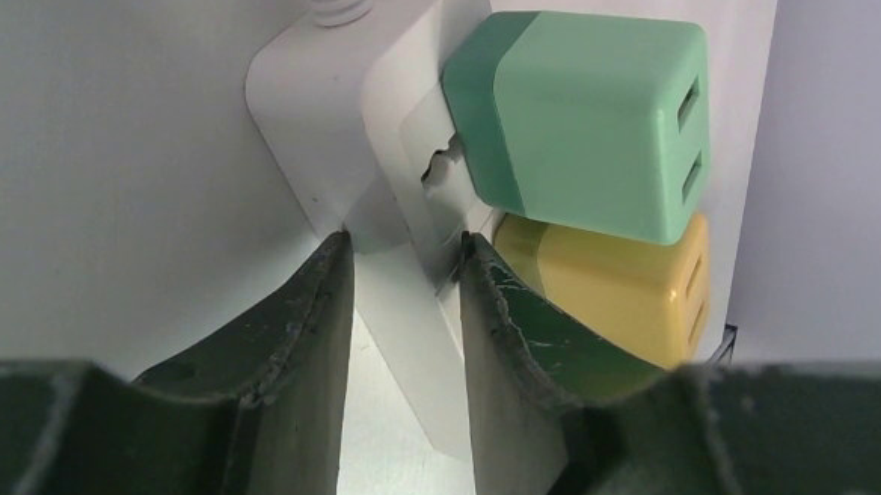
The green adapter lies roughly 6 cm from the fingertips.
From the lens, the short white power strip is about 12 cm away.
